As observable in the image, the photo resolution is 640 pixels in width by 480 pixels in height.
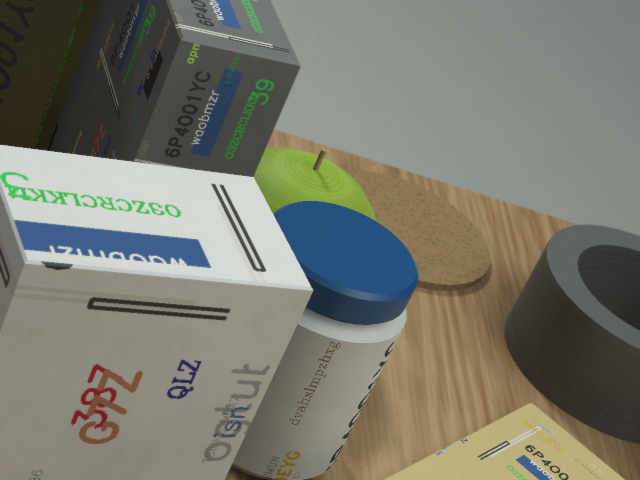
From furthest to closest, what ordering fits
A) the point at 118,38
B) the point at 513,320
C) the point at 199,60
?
the point at 513,320
the point at 118,38
the point at 199,60

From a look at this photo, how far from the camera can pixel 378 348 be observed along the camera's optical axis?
66.1 cm

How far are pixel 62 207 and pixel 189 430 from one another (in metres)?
0.085

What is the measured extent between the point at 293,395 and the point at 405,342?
157mm

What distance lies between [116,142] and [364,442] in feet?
0.623

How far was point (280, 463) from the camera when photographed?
68.1 cm

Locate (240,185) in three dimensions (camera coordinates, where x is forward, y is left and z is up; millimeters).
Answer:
(566, 26, 18)

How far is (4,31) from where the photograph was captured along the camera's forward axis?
0.683 meters

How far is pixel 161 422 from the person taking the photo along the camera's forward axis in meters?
0.545

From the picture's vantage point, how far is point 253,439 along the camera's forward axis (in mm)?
676

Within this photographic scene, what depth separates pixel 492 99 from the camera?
343.8 cm

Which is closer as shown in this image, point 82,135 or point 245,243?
point 245,243

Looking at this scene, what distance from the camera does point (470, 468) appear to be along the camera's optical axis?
0.729 m

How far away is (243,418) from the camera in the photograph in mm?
557

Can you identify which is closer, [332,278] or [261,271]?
[261,271]

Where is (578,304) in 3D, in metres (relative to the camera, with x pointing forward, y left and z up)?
(0.800, -0.118, -0.029)

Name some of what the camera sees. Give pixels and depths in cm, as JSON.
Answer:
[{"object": "jar", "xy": [329, 339], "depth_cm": 64.9}]

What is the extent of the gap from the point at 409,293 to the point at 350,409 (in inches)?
2.12
